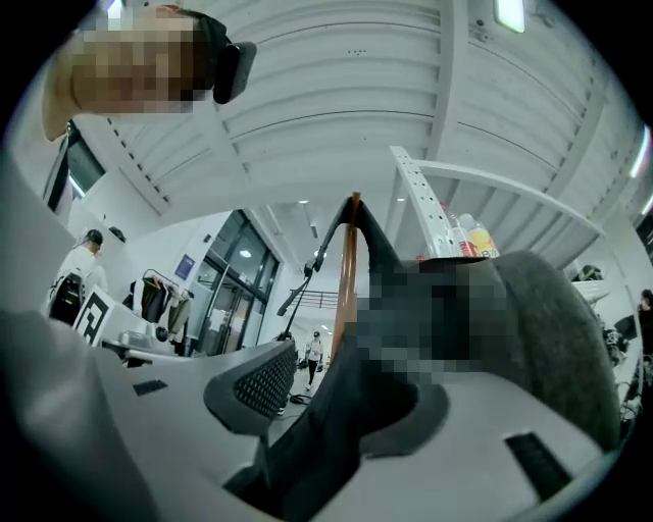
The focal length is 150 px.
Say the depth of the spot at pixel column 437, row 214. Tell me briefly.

Looks like 9.4 inches.

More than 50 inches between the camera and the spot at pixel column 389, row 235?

no

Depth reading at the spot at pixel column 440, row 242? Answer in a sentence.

I'd say 8.2 inches.

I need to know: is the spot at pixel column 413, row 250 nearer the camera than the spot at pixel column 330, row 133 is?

yes

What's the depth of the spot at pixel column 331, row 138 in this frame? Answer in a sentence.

Its depth is about 43.9 inches.

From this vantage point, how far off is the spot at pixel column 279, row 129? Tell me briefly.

Close to 42.5 inches.

